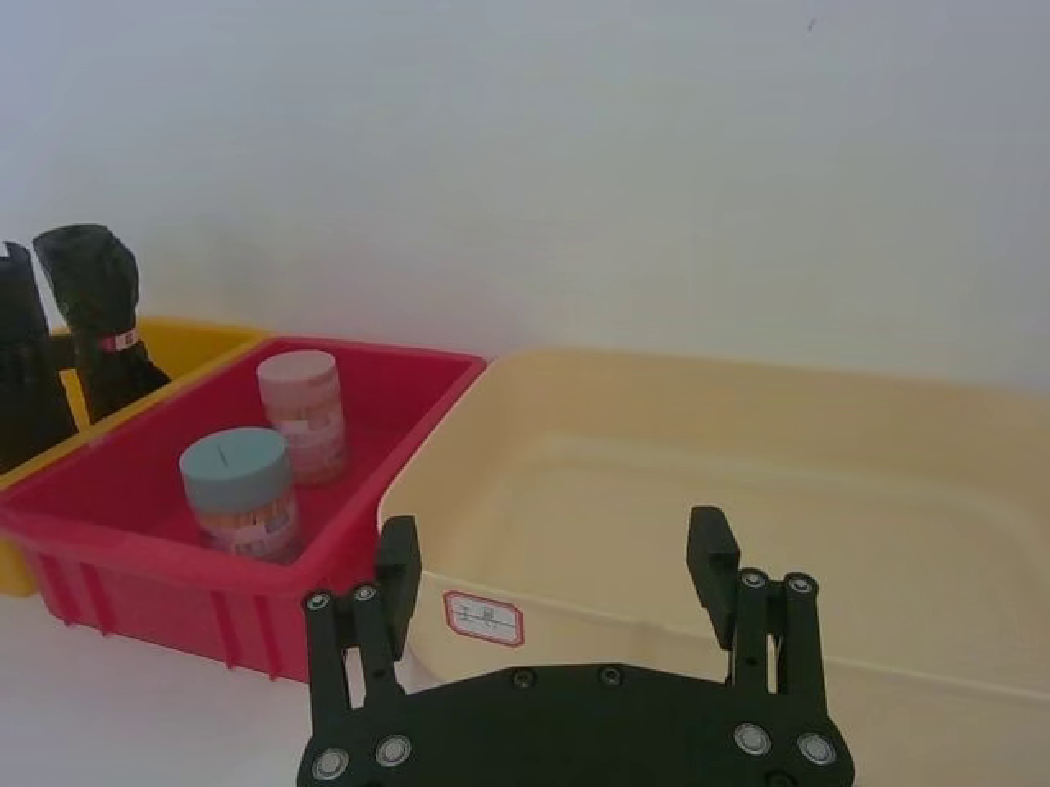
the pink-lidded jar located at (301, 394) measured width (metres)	0.043
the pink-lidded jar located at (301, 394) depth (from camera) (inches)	15.6
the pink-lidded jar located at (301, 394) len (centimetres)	8.7
